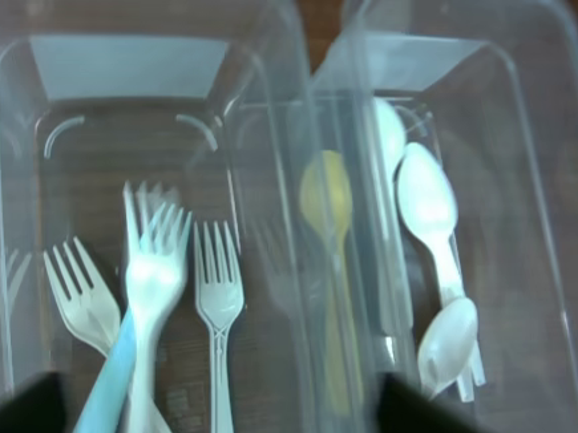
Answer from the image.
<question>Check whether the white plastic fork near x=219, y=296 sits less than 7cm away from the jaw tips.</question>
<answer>nope</answer>
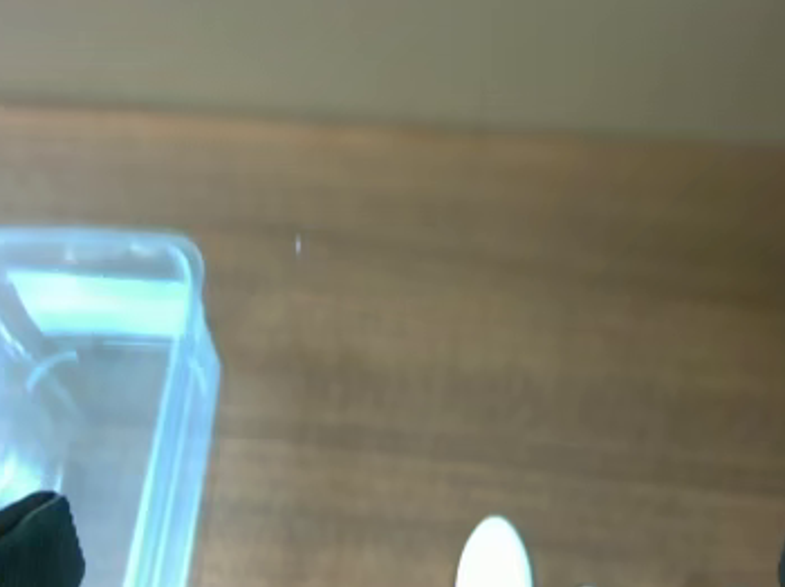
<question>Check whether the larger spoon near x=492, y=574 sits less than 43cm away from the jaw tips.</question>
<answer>yep</answer>
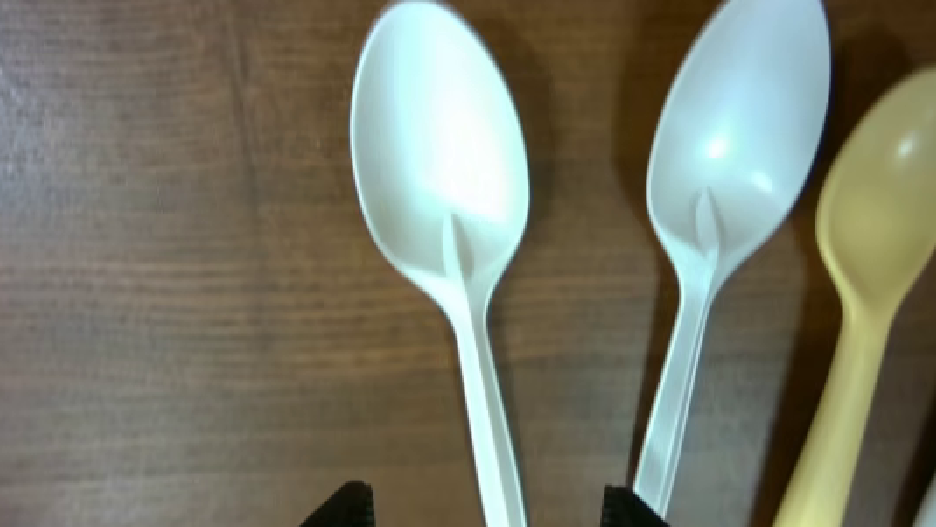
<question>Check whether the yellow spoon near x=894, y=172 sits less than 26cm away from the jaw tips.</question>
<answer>yep</answer>
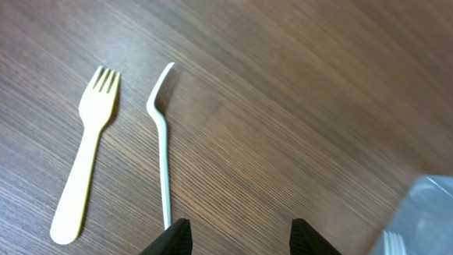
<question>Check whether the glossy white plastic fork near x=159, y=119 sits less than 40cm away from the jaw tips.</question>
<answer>yep</answer>
